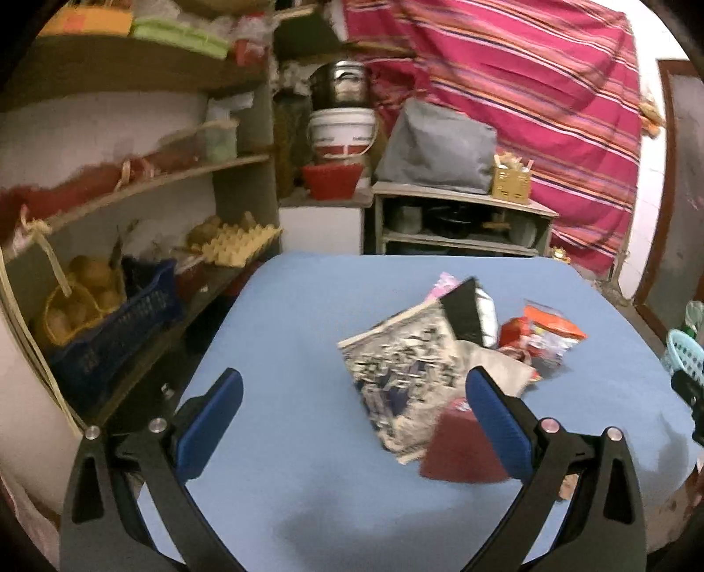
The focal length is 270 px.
[request] Is the dark red packet @ [457, 453] further back in the scene than the spot at [285, 448]? (Y/N)
[reply] N
[request] Is the large black-and-white printed wrapper @ [400, 369] further back in the scene than the spot at [272, 335]? (Y/N)
[reply] N
[request] Is the spot at [431, 138] further back in the scene than the spot at [400, 372]? (Y/N)
[reply] Y
[request] Is the spot at [389, 312] further back in the scene than the spot at [417, 282]? (Y/N)
[reply] N
[request] Give me the depth of the spot at [210, 352].
[reply] 31.1 centimeters
[request] What's the 3D distance the dark red packet @ [457, 453] to the spot at [400, 372]?
[reply] 8.3 centimeters
[request] Estimate how far the large black-and-white printed wrapper @ [400, 369] lies from the spot at [389, 312] in the physical scene.
[reply] 17.0 centimeters
[request] Give the 3D distance separating the spot at [210, 352] and the spot at [285, 448].
[reply] 17.4 centimeters
